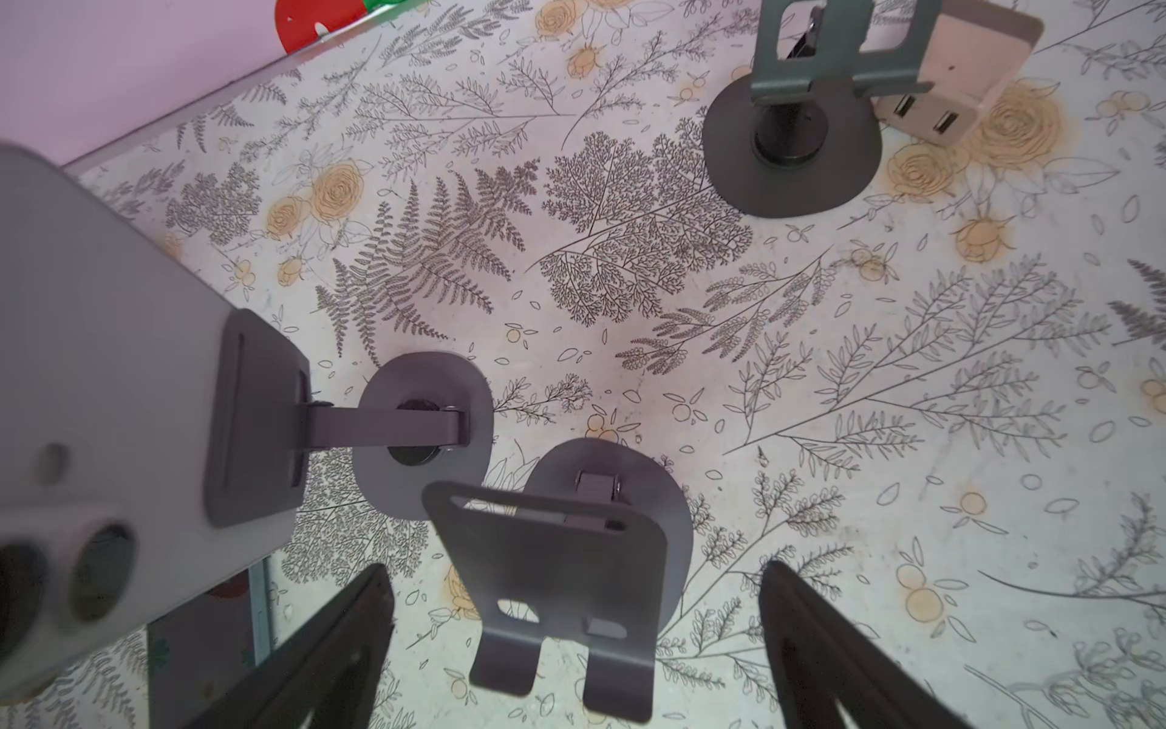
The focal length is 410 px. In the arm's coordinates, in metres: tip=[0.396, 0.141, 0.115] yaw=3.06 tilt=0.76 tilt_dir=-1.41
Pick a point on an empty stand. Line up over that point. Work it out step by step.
Empty stand: pixel (556, 568)
Spot straight below the gripper: (577, 579)
Offset right in the image ≈ -0.006 m
Offset up in the image ≈ 0.002 m
Image right, in the arm's axes = (cos(yaw), sin(yaw)) = (cos(3.06), sin(3.06)) = (-0.997, 0.082)
Image up, in the arm's axes = (-sin(yaw), cos(yaw)) = (-0.082, -0.997)
Move = offset right · image right + offset up · image up = -0.006 · (-0.997, 0.082) + 0.002 · (-0.082, -0.997) = (0.006, -0.002) m
Target = tip + move = (0.396, 0.141) + (0.006, -0.002) = (0.402, 0.139) m
Length of the move = √(0.006² + (-0.002)²) = 0.006 m
Lined up to begin with (within 0.02 m)? 0.006 < 0.02, so yes
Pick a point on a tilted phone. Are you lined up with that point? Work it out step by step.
Tilted phone: pixel (94, 390)
Spot straight below the gripper: (577, 579)
Offset right in the image ≈ -0.075 m
Offset up in the image ≈ 0.037 m
Image right, in the arm's axes = (cos(yaw), sin(yaw)) = (cos(3.06), sin(3.06)) = (-0.997, 0.082)
Image up, in the arm's axes = (-sin(yaw), cos(yaw)) = (-0.082, -0.997)
Move = offset right · image right + offset up · image up = -0.075 · (-0.997, 0.082) + 0.037 · (-0.082, -0.997) = (0.072, -0.043) m
Target = tip + move = (0.396, 0.141) + (0.072, -0.043) = (0.468, 0.098) m
Length of the move = √(0.072² + (-0.043)²) = 0.084 m
Lined up (within 0.02 m)? 0.084 ≥ 0.02, so no
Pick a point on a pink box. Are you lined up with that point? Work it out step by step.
Pink box: pixel (946, 75)
Spot straight below the gripper: (577, 579)
Offset right in the image ≈ 0.149 m
Offset up in the image ≈ 0.176 m
Image right, in the arm's axes = (cos(yaw), sin(yaw)) = (cos(3.06), sin(3.06)) = (-0.997, 0.082)
Image up, in the arm's axes = (-sin(yaw), cos(yaw)) = (-0.082, -0.997)
Move = offset right · image right + offset up · image up = 0.149 · (-0.997, 0.082) + 0.176 · (-0.082, -0.997) = (-0.163, -0.163) m
Target = tip + move = (0.396, 0.141) + (-0.163, -0.163) = (0.233, -0.022) m
Length of the move = √((-0.163)² + (-0.163)²) = 0.231 m
Lined up (within 0.02 m)? 0.231 ≥ 0.02, so no
